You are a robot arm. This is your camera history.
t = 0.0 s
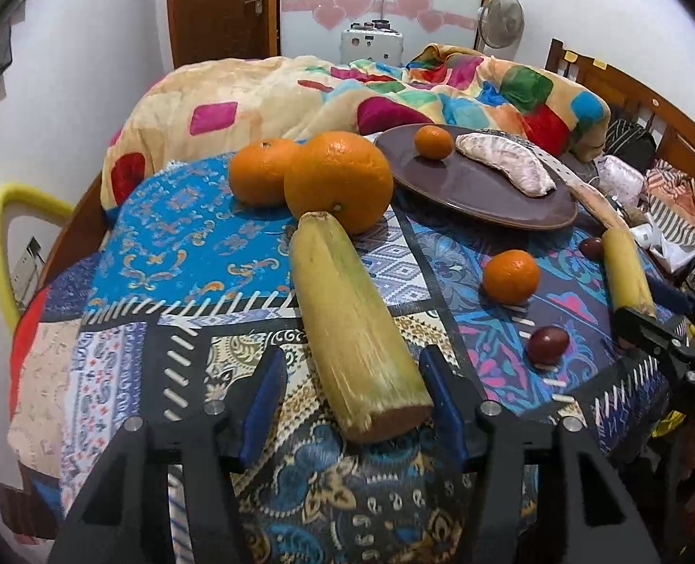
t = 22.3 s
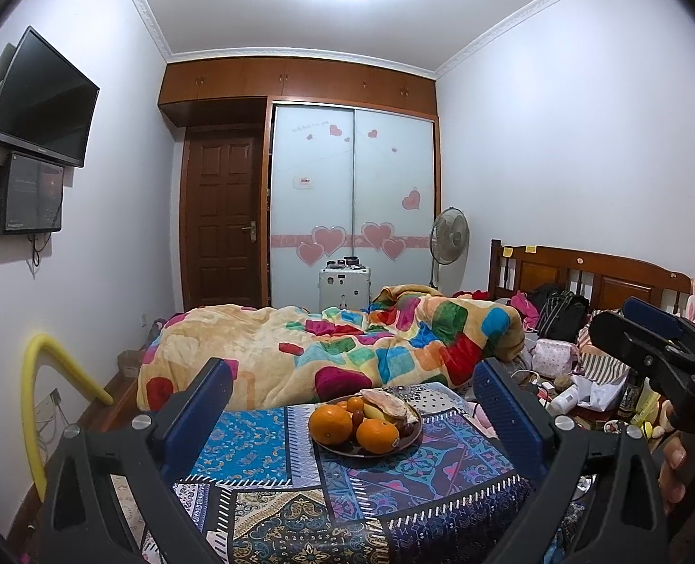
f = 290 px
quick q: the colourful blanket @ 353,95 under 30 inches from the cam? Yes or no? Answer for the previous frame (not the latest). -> yes
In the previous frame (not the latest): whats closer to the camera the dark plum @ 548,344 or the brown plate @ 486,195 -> dark plum
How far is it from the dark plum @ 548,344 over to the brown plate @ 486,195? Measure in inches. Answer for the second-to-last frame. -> 5.7
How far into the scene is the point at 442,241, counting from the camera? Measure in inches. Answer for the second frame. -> 78.9
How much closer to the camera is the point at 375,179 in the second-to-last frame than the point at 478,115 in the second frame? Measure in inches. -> 65.9
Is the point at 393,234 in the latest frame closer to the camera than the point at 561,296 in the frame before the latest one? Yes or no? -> no
